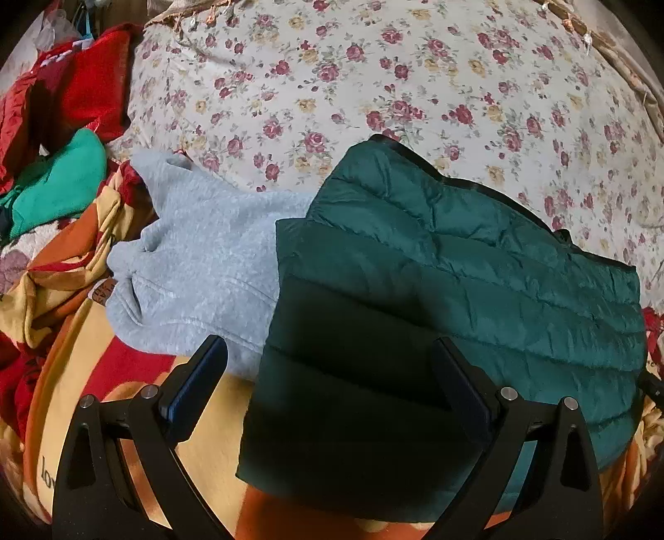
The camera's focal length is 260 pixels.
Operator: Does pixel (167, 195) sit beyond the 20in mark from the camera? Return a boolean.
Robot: false
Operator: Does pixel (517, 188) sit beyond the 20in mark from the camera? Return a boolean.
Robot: false
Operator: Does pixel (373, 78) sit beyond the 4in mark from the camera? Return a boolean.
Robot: true
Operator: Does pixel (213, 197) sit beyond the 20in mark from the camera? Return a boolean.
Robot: false
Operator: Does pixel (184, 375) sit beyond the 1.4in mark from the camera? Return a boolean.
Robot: true
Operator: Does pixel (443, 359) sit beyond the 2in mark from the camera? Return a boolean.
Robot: true
